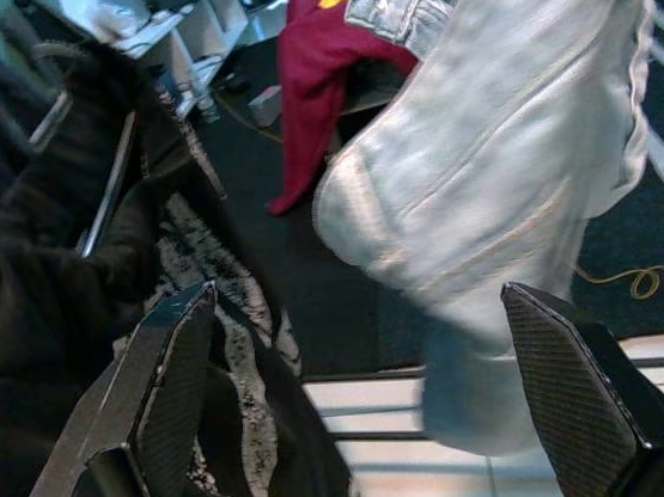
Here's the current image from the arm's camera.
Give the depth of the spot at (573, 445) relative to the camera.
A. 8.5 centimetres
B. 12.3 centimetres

A.

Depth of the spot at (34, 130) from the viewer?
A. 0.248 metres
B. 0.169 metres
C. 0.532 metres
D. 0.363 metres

A.

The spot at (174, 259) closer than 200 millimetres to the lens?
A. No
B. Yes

A.

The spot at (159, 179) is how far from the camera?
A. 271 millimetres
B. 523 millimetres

A.

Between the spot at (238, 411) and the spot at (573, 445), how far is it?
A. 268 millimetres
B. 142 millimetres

A.

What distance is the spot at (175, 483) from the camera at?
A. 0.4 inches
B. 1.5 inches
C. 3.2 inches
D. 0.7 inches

C.

